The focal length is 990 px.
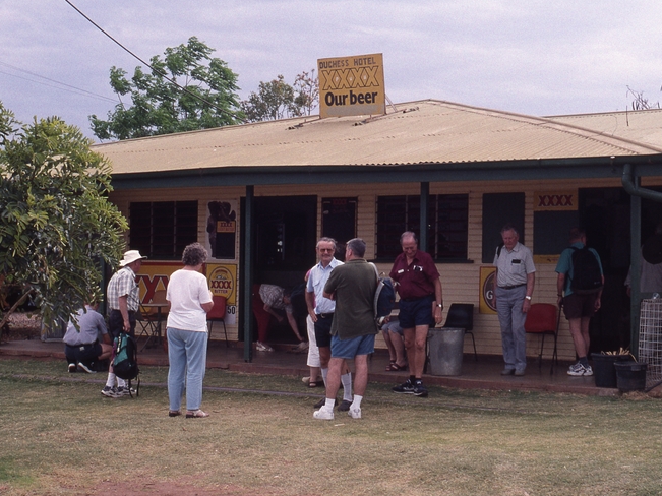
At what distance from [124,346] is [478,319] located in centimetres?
520

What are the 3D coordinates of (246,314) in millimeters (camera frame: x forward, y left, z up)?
(12704, 1080, -853)

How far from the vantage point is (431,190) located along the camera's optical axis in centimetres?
1367

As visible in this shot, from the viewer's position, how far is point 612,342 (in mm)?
12732

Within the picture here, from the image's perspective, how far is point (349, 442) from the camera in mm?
7768

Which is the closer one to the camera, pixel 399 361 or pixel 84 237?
pixel 84 237

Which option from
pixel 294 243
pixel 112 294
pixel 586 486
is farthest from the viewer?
pixel 294 243

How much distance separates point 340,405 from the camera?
9643 millimetres

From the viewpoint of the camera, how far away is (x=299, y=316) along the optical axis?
47.6 ft

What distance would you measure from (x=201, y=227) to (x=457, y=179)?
569cm

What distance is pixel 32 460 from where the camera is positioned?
7.16m

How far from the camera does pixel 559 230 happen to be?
1279 centimetres

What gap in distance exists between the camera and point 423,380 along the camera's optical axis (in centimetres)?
1112

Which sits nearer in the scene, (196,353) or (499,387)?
(196,353)

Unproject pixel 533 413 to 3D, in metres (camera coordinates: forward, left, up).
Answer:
(9.18, -1.87, -1.53)

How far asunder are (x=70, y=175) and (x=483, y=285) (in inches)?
299

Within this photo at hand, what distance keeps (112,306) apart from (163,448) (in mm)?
3209

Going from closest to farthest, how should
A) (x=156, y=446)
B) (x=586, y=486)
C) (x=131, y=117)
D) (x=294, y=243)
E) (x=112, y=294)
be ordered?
(x=586, y=486), (x=156, y=446), (x=112, y=294), (x=294, y=243), (x=131, y=117)

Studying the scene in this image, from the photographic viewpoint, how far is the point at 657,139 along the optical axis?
1229 cm

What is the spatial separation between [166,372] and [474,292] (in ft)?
13.8

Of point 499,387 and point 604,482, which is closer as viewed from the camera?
point 604,482

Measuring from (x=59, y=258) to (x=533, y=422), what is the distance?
14.3 ft

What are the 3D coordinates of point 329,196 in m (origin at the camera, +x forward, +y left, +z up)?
(14.50, 0.01, 0.75)
